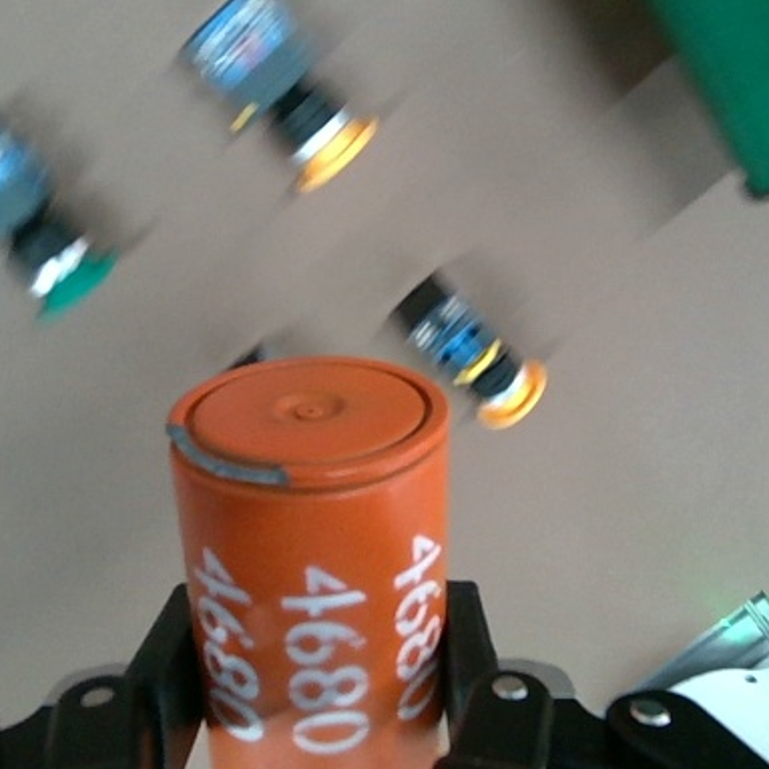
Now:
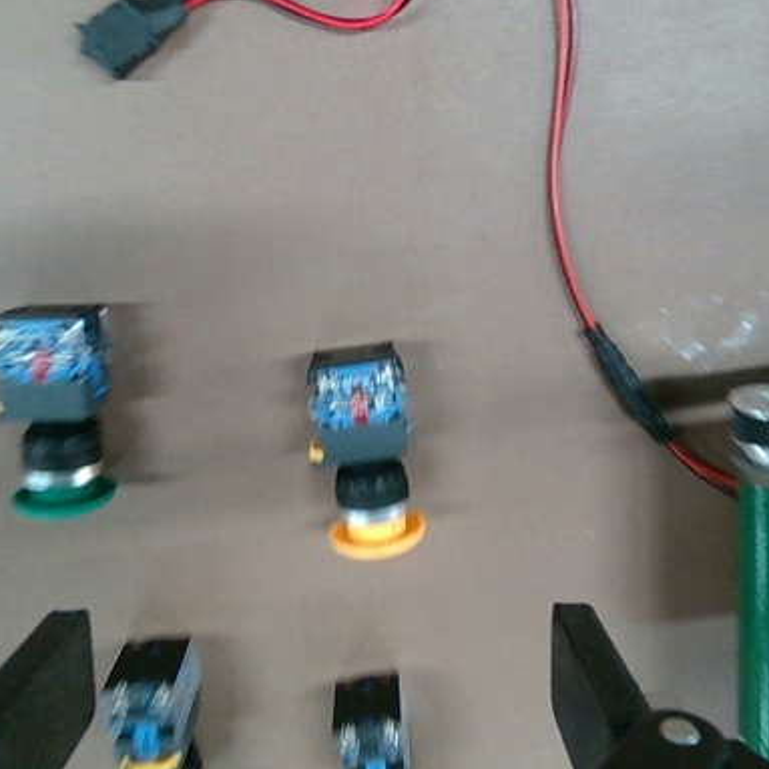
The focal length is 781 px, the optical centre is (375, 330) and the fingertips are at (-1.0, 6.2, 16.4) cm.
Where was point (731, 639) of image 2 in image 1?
[682, 75]
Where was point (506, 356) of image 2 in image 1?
out of view
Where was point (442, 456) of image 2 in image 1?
[354, 62]
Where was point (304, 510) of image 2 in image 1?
[274, 184]
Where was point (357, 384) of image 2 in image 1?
[232, 27]
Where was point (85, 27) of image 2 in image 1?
out of view
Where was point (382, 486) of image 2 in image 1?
[315, 105]
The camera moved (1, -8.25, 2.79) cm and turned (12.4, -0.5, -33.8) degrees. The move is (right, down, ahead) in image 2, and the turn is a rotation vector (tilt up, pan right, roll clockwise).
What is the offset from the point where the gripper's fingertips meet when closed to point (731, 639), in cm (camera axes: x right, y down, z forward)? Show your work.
Same point in image 1: (682, 75)
Lens distortion: small
Corrected for the turn = (682, 75) rotated by (-12.4, 0.5, 33.8) degrees = (724, 451)
Shift in y = 451 − 639 = -188 px
Pixels from centre = 451 − 330 = 121 px
Depth = (focal length × move down − pixels from centre × move ahead) / shift = (781 × (-8.25) − 121 × 2.79) / (-188) = (-6443.25 − 337.59) / (-188) = -6780.84 / (-188) = 36.1 cm
Right of the camera ≈ 16.6 cm
Down from the camera ≈ 14.5 cm
Offset = (right, down, depth) − fingertips = (16.6, 14.5, 36.1) − (-1.0, 6.2, 16.4) = (17.6, 8.3, 19.7) cm
Between the fingers? no
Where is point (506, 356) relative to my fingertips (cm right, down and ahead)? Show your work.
Same point in image 1: out of view, so can't triangulate
Estimated depth ≈ 31.6 cm
Right of the camera = (x − centre x) × depth / focal length = (506 − 375) × 31.6 / 781 = 5.3 cm
Down from the camera = (y − centre y) × depth / focal length = (356 − 330) × 31.6 / 781 = 1.1 cm
Offset = (right, down, depth) − fingertips = (5.3, 1.1, 31.6) − (-1.0, 6.2, 16.4) = (6.3, -5.1, 15.2) cm
Between the fingers? no
